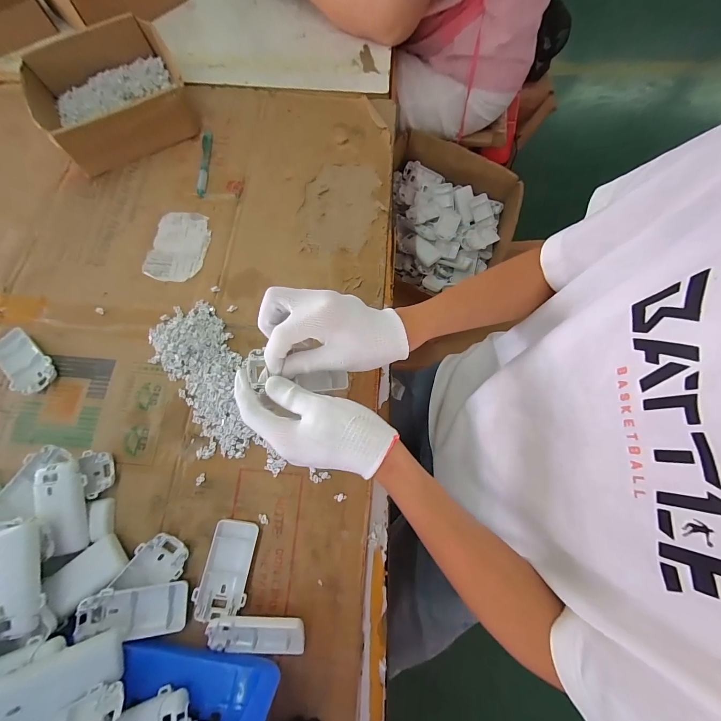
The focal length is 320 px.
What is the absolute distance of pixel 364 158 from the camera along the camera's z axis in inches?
20.35

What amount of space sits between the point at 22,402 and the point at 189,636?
0.346 m

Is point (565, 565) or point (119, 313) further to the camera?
point (119, 313)

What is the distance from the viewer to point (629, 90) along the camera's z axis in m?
1.348

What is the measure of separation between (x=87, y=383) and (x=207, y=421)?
165 millimetres

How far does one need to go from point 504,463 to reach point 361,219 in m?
0.391

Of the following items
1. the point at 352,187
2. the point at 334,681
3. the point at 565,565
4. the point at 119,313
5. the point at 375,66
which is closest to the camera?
the point at 565,565

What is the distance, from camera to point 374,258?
0.466 meters

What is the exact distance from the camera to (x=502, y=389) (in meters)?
0.374

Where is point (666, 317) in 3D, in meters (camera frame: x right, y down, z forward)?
(0.203, -0.028, 0.210)

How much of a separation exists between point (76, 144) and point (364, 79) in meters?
0.462

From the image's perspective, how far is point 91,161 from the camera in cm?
47.5

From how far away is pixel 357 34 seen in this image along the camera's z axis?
1.879 ft

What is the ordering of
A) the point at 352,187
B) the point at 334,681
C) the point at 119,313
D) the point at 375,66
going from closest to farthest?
the point at 334,681 → the point at 119,313 → the point at 352,187 → the point at 375,66

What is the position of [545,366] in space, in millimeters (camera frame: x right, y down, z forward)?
(185, 6, 317)

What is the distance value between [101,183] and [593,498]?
0.733 meters

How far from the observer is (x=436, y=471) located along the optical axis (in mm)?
470

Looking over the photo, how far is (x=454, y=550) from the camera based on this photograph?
0.266 m

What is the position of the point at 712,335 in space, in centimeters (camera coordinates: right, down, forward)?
(20.6, -1.5, 18.5)

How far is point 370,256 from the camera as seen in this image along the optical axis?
46.6 cm

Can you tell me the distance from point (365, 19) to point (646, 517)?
792 mm

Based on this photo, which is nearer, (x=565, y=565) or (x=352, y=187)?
(x=565, y=565)

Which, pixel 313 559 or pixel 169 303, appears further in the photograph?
pixel 169 303
